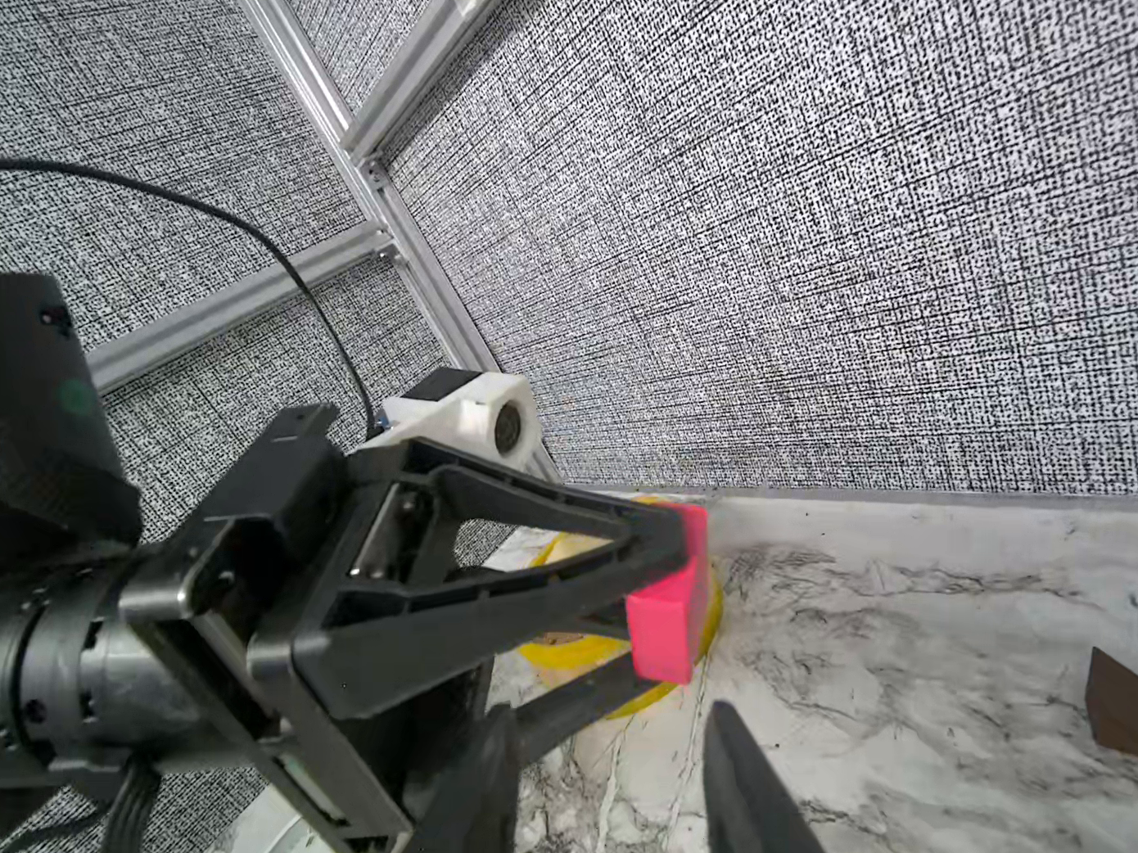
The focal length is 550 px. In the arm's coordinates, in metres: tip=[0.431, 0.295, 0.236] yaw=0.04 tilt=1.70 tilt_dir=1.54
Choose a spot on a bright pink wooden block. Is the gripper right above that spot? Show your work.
Bright pink wooden block: at (666, 620)
Going straight down, the gripper lands: below the picture
Offset right in the picture ~ 0.011 m
Offset up in the picture ~ 0.031 m
Picture right, in the arm's axes = (cos(yaw), sin(yaw)) = (cos(0.04), sin(0.04)) = (0.999, 0.040)
Picture up, in the arm's axes = (-sin(yaw), cos(yaw)) = (-0.040, 0.999)
Move = offset right * picture right + offset up * picture up = 0.011 * (0.999, 0.040) + 0.031 * (-0.040, 0.999) = (0.010, 0.031) m
Target = tip + move = (0.431, 0.295) + (0.010, 0.031) = (0.441, 0.326) m
Distance to move = sqrt(0.010**2 + 0.031**2) = 0.033 m
Lined up (within 0.02 m)? 0.033 >= 0.02, so no
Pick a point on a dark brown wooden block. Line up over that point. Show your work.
Dark brown wooden block: at (1135, 708)
Going straight down, the gripper lands: below the picture
Offset right in the picture ~ 0.154 m
Offset up in the picture ~ 0.110 m
Picture right, in the arm's axes = (cos(yaw), sin(yaw)) = (cos(0.04), sin(0.04)) = (0.999, 0.040)
Picture up, in the arm's axes = (-sin(yaw), cos(yaw)) = (-0.040, 0.999)
Move = offset right * picture right + offset up * picture up = 0.154 * (0.999, 0.040) + 0.110 * (-0.040, 0.999) = (0.149, 0.116) m
Target = tip + move = (0.431, 0.295) + (0.149, 0.116) = (0.580, 0.411) m
Distance to move = sqrt(0.149**2 + 0.116**2) = 0.189 m
Lined up to begin with (within 0.02 m)? 0.189 >= 0.02, so no
